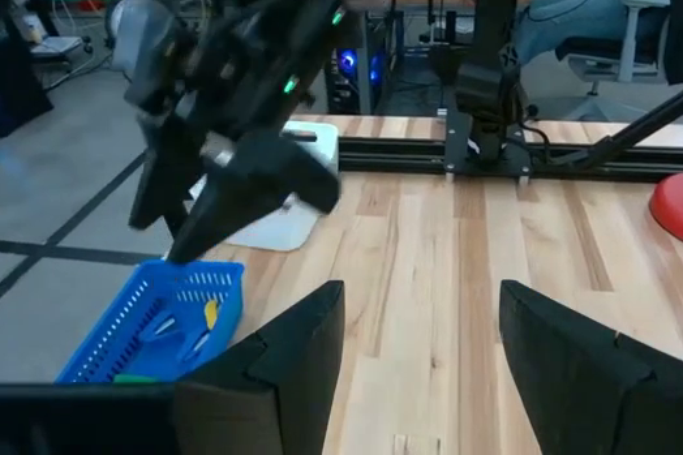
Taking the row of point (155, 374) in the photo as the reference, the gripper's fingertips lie above it.
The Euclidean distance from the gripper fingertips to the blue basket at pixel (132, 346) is 41 centimeters.
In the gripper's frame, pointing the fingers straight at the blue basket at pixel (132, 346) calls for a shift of 26 centimeters left and 20 centimeters down.
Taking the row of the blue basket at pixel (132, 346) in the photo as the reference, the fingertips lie above it.
